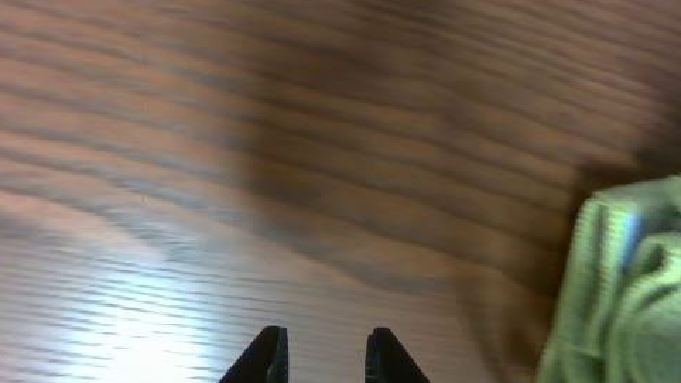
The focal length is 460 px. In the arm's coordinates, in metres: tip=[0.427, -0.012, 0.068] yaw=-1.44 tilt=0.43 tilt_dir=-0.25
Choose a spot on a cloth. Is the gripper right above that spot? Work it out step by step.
Cloth: pixel (654, 370)
Spot straight below the gripper: (285, 265)
Gap right in the image ~ 0.133 m
Gap up in the image ~ -0.036 m
Image right, in the arm's axes = (cos(yaw), sin(yaw)) = (cos(-1.44), sin(-1.44)) = (0.130, -0.991)
Image up, in the arm's axes = (-sin(yaw), cos(yaw)) = (0.991, 0.130)
Move = gap right * image right + gap up * image up = 0.133 * (0.130, -0.991) + (-0.036) * (0.991, 0.130) = (-0.018, -0.136) m
Target = tip + move = (0.427, -0.012) + (-0.018, -0.136) = (0.409, -0.148) m
Distance to move = sqrt((-0.018)**2 + (-0.136)**2) = 0.137 m
Lined up (within 0.02 m)? 0.137 >= 0.02, so no
